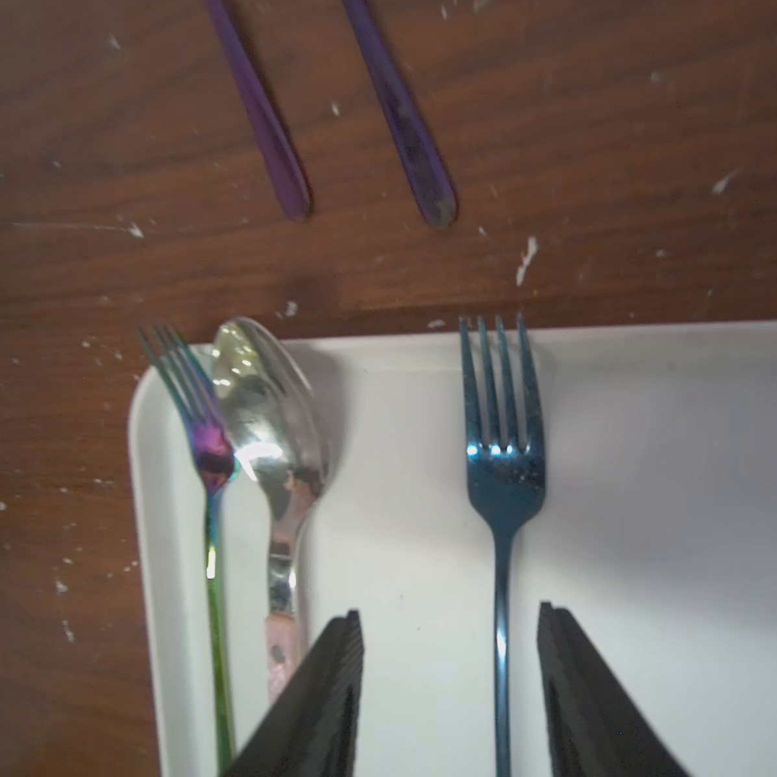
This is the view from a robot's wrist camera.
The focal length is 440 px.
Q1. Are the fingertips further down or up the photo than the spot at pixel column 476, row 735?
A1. up

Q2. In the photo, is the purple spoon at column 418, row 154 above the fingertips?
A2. yes

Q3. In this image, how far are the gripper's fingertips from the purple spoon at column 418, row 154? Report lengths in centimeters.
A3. 12.1 cm

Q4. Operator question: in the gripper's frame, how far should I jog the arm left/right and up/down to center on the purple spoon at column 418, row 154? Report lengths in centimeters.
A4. left 0.3 cm; up 8.8 cm

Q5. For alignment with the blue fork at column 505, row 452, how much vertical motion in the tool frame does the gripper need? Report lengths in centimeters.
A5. up 1.7 cm

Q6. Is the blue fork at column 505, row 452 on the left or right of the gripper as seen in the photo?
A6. right

